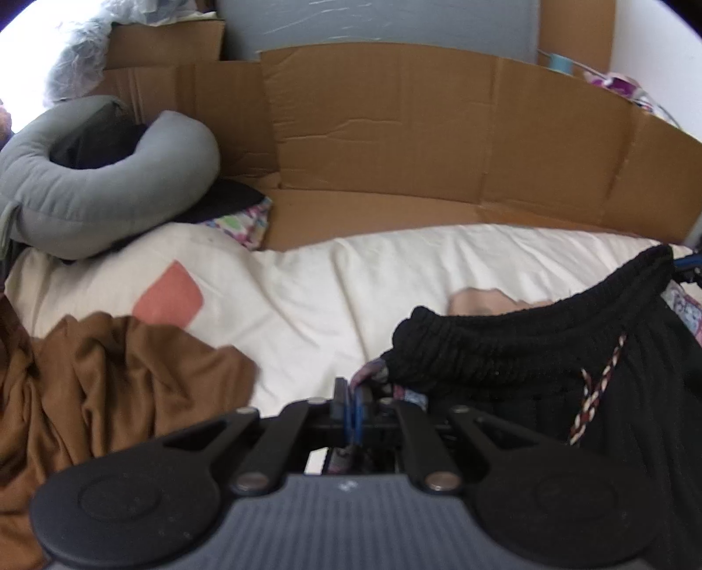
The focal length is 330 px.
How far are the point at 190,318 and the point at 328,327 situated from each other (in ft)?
0.365

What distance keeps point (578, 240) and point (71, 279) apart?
0.569 meters

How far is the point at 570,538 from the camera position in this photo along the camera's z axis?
0.115ft

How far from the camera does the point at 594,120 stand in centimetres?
26.8

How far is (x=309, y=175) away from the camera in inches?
17.55

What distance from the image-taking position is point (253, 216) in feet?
1.201

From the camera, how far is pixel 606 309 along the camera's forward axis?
0.618 feet

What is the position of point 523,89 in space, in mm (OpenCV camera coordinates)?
(203, -257, 282)

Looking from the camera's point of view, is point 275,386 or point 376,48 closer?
point 275,386

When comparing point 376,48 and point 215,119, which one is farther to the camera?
point 215,119

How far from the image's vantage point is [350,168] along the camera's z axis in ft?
1.398

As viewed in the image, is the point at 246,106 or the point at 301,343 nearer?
the point at 301,343

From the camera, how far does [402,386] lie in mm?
150

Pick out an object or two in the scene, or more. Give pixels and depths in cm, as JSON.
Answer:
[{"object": "brown garment", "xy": [110, 395], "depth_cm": 17.6}, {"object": "black trousers", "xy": [549, 351], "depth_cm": 16.1}, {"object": "cream bedsheet", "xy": [307, 285], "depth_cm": 28.5}]

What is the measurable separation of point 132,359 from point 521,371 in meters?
0.248

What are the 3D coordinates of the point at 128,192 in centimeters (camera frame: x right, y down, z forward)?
(-19.9, -10.4, 23.4)

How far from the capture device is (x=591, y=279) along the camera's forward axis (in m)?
0.287

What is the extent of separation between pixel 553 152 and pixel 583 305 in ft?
0.847
